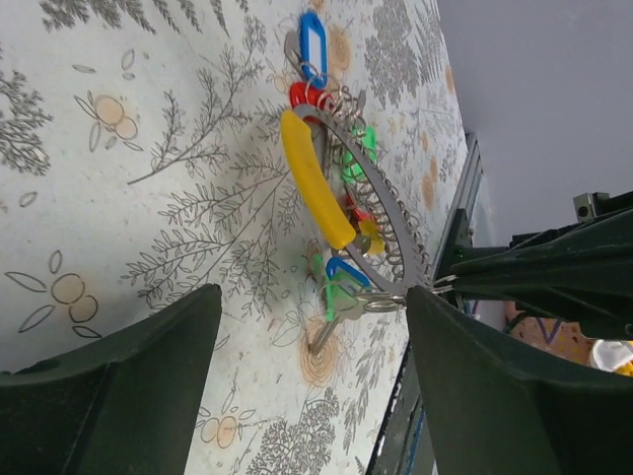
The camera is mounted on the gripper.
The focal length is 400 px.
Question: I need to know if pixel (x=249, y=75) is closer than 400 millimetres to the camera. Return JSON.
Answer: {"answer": true}

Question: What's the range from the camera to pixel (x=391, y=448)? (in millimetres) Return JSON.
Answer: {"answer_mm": 303}

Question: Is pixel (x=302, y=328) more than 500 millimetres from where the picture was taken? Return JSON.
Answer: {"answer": false}

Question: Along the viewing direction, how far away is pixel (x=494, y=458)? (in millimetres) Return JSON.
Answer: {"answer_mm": 76}

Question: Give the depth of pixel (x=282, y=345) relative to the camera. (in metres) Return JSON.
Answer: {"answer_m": 0.203}

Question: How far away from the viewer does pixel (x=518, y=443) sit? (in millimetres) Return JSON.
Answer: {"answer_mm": 66}

